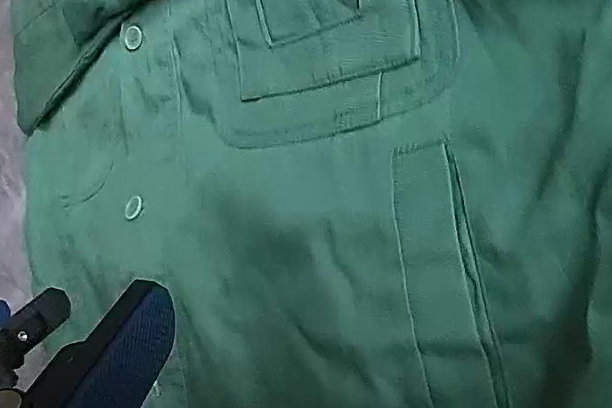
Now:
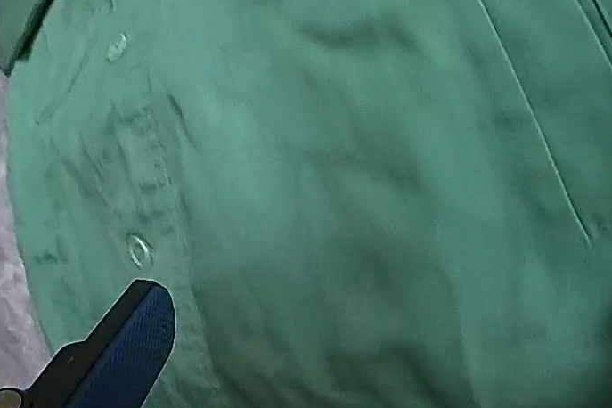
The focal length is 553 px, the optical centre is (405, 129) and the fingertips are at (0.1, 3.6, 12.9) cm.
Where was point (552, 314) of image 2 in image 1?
out of view
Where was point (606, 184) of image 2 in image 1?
out of view
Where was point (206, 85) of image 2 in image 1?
[209, 300]
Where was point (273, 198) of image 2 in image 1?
out of view
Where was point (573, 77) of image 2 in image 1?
out of view
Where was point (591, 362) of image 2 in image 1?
out of view
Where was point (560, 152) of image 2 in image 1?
out of view
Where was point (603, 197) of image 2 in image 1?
out of view
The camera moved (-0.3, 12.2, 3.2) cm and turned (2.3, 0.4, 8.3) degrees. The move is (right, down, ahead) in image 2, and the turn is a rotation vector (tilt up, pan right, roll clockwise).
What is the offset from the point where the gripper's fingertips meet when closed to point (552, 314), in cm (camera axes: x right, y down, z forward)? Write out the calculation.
Same point in image 1: out of view, so can't triangulate
Estimated depth ≈ 12.7 cm
Right of the camera ≈ 3.6 cm
Down from the camera ≈ 4.5 cm
From the fingertips = (right, down, depth) − fingertips = (3.6, 4.5, 12.7) − (0.1, 3.6, 12.9) = (3.5, 0.9, -0.2) cm
Is that point where the fingertips would close? maybe
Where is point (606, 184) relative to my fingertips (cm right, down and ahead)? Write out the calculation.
Same point in image 1: out of view, so can't triangulate
Estimated depth ≈ 12.4 cm
Right of the camera ≈ 4.7 cm
Down from the camera ≈ 1.3 cm
From the fingertips = (right, down, depth) − fingertips = (4.7, 1.3, 12.4) − (0.1, 3.6, 12.9) = (4.6, -2.3, -0.5) cm
Is that point where the fingertips would close? no
